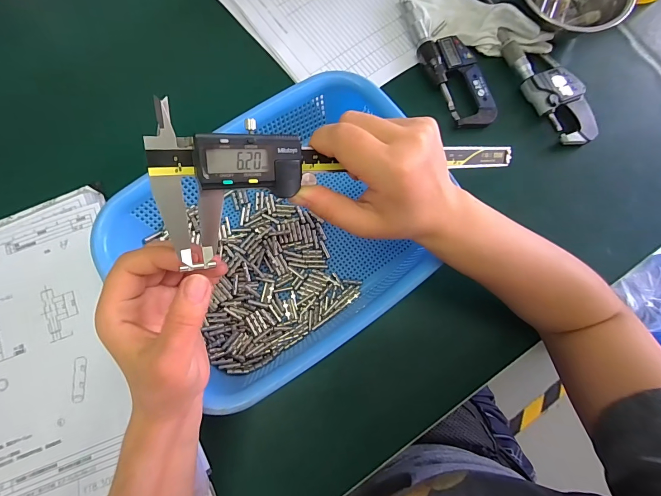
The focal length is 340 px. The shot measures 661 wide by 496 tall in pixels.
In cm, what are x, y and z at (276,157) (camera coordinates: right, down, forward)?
(-3.1, -5.2, 19.3)

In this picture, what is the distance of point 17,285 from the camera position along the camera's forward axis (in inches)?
12.54

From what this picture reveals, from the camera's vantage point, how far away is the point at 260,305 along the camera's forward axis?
33.1cm

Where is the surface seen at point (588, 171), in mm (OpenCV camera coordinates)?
(291, -86, 383)

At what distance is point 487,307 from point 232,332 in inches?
9.97

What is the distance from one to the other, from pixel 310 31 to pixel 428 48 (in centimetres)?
14.0

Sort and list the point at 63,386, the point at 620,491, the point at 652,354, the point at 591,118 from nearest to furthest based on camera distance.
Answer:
the point at 620,491 < the point at 652,354 < the point at 63,386 < the point at 591,118

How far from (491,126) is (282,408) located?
15.34 inches

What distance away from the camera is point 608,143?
38.3 cm

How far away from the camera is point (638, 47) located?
41.6 cm

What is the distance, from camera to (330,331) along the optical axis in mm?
280

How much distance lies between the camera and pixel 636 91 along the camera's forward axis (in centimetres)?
39.7

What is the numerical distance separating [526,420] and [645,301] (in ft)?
1.416

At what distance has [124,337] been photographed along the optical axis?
195 millimetres

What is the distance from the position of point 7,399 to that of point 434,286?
0.407 m

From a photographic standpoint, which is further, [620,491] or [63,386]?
[63,386]

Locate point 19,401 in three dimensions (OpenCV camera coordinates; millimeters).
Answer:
(-275, 136, 296)

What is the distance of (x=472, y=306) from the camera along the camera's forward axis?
0.342m

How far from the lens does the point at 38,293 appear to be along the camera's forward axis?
317mm

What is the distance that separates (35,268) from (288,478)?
12.20 inches

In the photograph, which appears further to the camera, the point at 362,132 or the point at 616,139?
the point at 616,139

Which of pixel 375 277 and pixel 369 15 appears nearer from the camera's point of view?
pixel 375 277

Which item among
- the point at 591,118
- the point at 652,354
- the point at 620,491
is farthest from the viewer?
the point at 591,118
